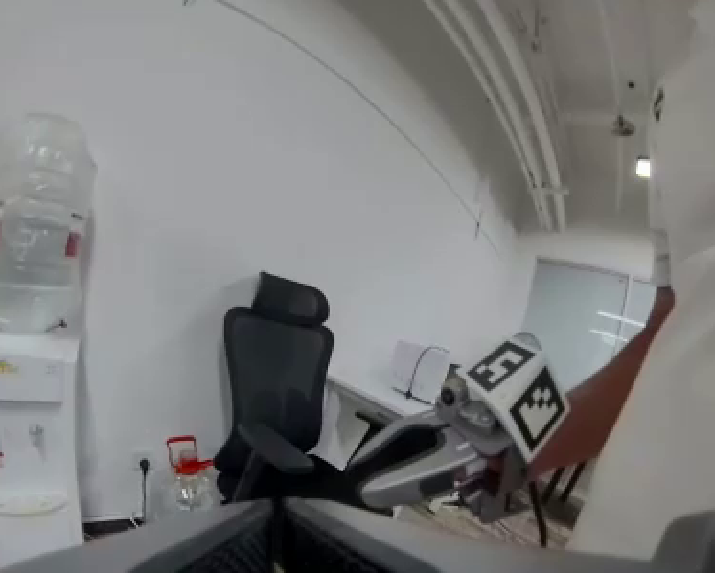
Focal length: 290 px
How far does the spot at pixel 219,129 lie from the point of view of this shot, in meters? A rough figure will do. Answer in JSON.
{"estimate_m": 0.94}

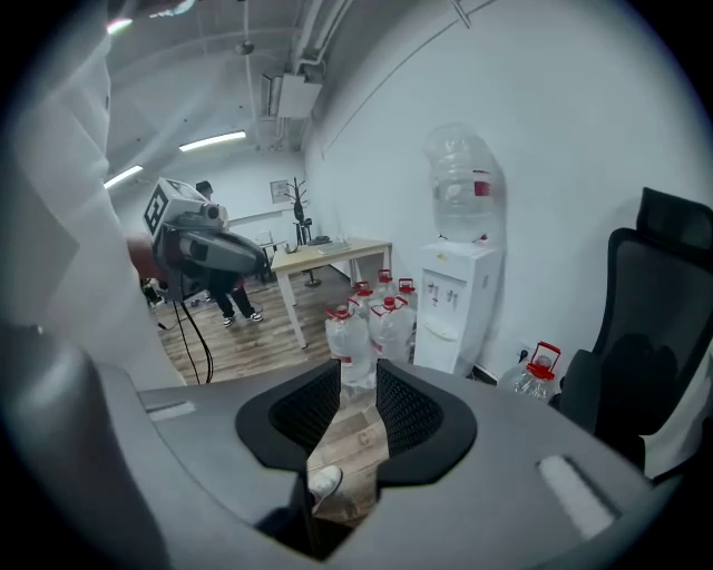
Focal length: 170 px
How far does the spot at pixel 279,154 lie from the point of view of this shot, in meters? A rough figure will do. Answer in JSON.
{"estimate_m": 3.49}

